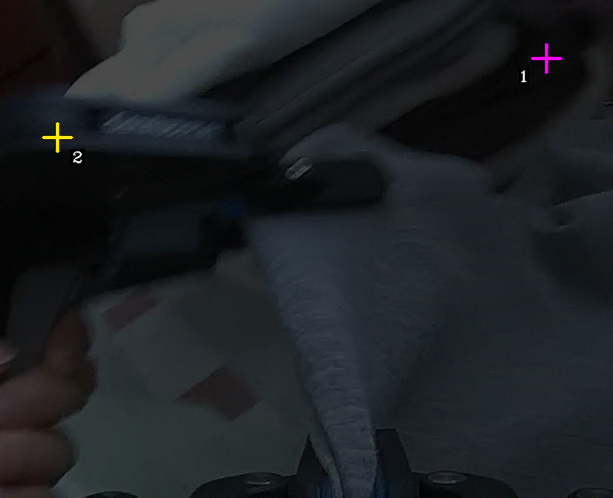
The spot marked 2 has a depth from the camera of 0.172 meters.
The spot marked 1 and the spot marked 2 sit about 0.472 meters from each other.
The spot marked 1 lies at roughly 0.539 meters from the camera.
